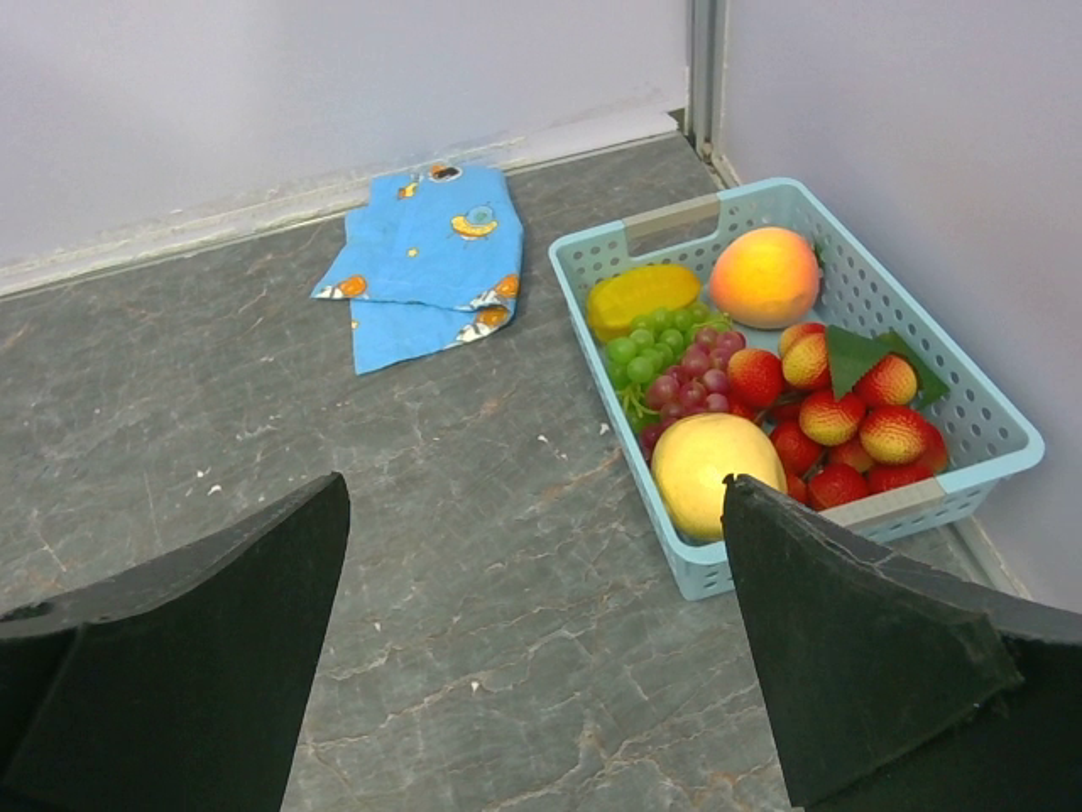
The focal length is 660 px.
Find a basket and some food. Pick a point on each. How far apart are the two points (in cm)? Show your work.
Basket: at (991, 444), depth: about 37.5 cm
Food: at (710, 466), depth: about 36.0 cm
Difference in the image plane: about 16.6 cm
Depth difference = 37.5 - 36.0 = 1.5 cm
Straight-line distance = sqrt(difference in the image plane^2 + depth difference^2) = sqrt(16.6^2 + 1.5^2) = 16.7 cm
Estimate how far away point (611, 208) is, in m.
0.68
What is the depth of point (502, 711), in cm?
38.6
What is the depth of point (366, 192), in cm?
76.0
